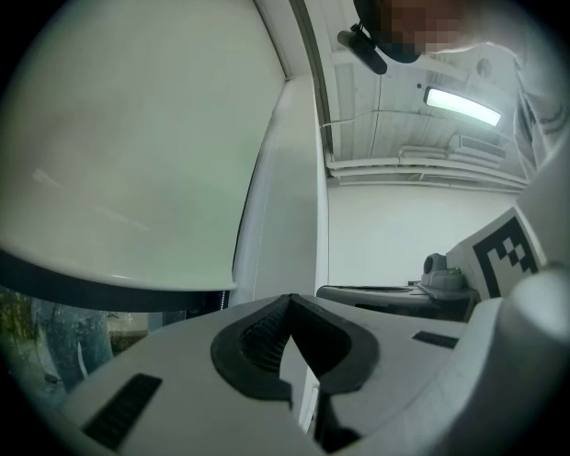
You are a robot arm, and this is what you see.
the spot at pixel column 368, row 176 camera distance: 1.7 m
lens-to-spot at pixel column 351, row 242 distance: 1.7 m
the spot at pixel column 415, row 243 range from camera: 1.4 m
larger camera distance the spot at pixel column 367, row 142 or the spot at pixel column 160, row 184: the spot at pixel column 367, row 142
